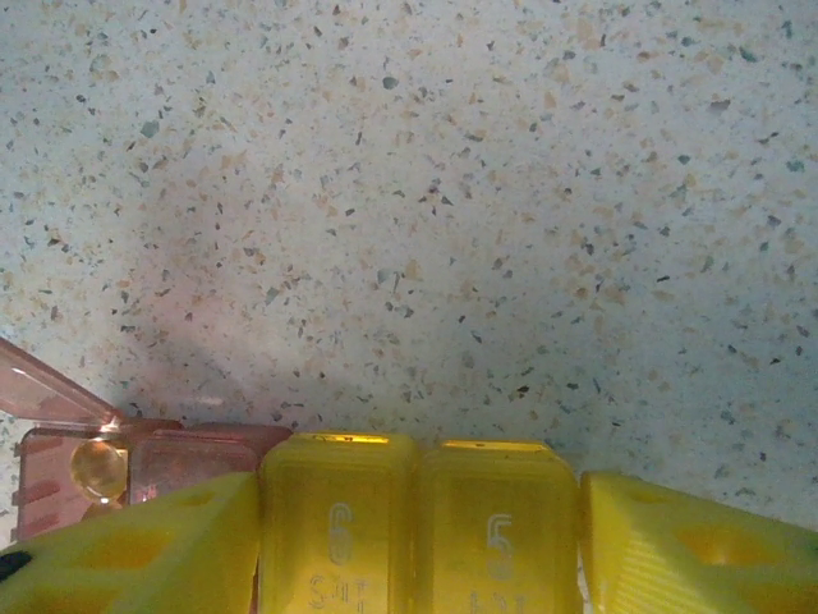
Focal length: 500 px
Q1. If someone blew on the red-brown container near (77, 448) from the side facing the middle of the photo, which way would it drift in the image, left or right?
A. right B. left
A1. B

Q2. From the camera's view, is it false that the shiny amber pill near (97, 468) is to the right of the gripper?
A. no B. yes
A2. B

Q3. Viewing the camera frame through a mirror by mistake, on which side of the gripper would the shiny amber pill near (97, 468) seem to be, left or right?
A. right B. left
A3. A

